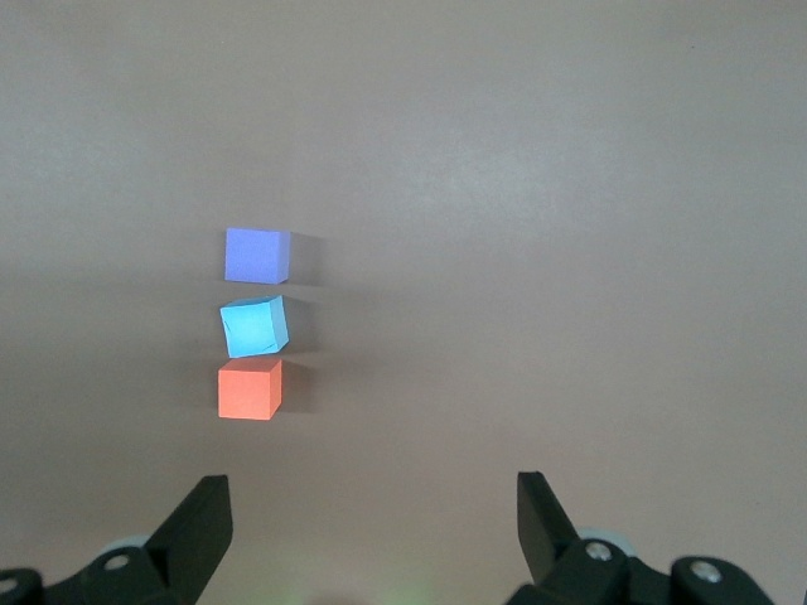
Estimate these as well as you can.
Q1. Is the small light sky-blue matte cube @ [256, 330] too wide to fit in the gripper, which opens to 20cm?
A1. no

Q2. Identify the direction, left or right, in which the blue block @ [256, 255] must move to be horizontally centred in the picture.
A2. right

